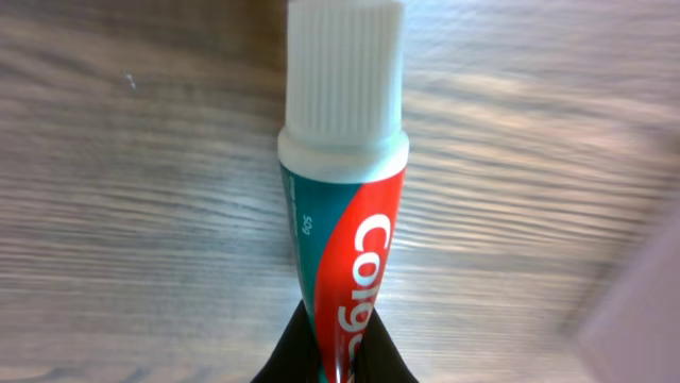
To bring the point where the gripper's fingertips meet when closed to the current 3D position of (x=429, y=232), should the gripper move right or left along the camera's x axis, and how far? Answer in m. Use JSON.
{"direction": "right", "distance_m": 0.037}

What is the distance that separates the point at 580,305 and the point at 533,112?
0.116 m

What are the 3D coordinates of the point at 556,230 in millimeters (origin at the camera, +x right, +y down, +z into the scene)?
(91, 16, 145)

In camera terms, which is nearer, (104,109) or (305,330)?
(305,330)

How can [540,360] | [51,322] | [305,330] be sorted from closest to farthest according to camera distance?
[305,330] → [51,322] → [540,360]

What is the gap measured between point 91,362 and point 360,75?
20.0 cm

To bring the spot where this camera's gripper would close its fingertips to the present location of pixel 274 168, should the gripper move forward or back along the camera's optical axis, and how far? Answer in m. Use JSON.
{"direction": "forward", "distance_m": 0.026}

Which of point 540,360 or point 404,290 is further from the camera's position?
point 540,360

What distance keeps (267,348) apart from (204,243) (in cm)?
7.2

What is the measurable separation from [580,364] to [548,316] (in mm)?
58

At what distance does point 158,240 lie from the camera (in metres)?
0.134

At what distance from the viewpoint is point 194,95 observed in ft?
0.348

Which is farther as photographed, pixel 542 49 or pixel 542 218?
pixel 542 218

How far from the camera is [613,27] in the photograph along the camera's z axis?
104mm

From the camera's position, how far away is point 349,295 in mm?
64

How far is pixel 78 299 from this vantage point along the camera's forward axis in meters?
0.148

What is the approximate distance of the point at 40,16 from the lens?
0.303ft

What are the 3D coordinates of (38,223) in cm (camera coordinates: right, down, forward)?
(-11.2, 1.2, 12.7)

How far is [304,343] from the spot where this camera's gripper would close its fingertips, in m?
0.028

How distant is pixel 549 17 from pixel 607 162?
6.3 cm

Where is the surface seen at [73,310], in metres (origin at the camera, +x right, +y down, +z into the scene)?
(-0.118, 0.052, 0.151)

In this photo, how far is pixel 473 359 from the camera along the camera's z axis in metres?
0.192

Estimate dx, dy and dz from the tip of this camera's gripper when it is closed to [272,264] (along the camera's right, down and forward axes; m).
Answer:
(-0.028, -0.004, 0.049)

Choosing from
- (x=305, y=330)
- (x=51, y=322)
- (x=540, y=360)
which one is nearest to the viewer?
(x=305, y=330)

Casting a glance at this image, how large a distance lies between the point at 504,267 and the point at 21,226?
195 mm

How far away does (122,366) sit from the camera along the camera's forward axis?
17.4 centimetres

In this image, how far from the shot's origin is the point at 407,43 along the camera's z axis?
0.336 ft
